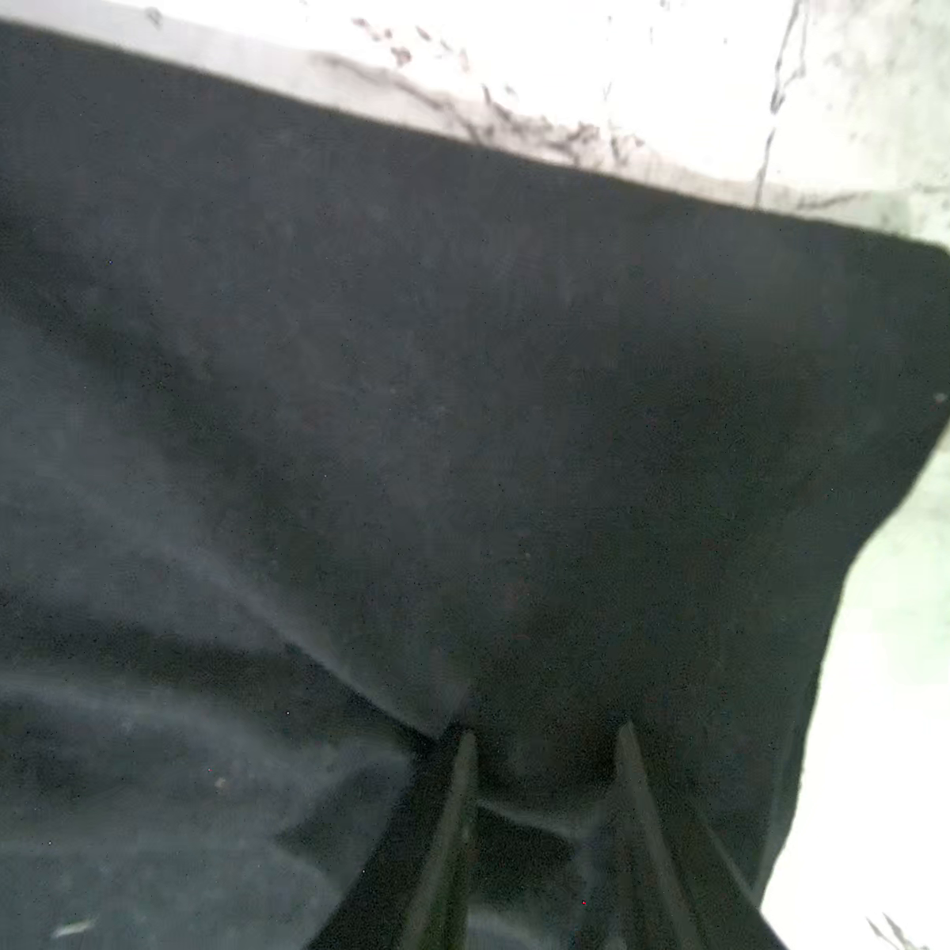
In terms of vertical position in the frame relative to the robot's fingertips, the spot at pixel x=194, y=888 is further down.
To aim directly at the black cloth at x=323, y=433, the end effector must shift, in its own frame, up.
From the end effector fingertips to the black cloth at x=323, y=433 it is 67 millimetres.
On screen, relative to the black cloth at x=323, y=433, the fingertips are lower.
